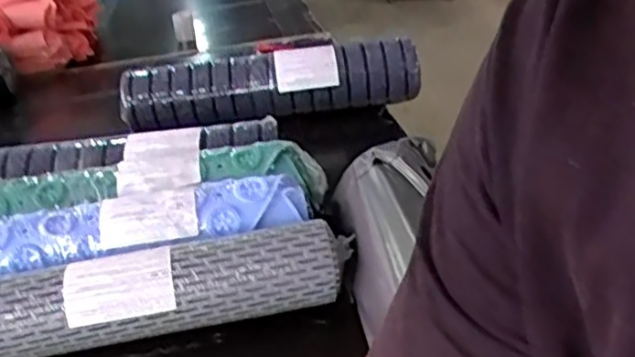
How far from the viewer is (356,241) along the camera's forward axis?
688mm

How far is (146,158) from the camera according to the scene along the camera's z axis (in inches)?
33.30

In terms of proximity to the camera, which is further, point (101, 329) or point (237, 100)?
point (237, 100)

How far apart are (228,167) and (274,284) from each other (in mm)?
224

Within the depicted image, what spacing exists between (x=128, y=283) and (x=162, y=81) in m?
0.583

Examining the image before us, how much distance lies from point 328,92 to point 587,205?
92.5 cm

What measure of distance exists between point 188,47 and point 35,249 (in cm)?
111.4

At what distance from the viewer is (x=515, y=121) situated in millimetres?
230

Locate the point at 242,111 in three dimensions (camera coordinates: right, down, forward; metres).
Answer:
(-0.123, -0.111, 1.114)

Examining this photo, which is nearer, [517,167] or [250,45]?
[517,167]

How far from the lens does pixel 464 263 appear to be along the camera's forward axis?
0.839 ft

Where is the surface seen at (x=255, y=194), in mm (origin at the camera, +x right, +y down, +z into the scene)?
(-66, 17, 720)

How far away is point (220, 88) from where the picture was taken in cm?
111.3

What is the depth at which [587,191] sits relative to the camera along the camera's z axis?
205mm

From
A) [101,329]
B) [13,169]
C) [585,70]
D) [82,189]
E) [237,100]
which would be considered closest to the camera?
[585,70]

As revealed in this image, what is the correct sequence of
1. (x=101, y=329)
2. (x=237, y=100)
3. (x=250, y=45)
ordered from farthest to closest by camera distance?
1. (x=250, y=45)
2. (x=237, y=100)
3. (x=101, y=329)

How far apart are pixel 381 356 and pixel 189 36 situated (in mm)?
1598

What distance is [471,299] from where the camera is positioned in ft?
0.840

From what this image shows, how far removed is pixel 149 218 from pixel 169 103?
450 mm

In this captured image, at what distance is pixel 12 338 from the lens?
0.613 metres

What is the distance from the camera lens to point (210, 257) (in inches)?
25.55

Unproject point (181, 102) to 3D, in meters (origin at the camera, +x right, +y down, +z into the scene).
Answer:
(-0.225, -0.125, 1.116)

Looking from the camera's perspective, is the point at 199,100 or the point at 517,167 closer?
the point at 517,167
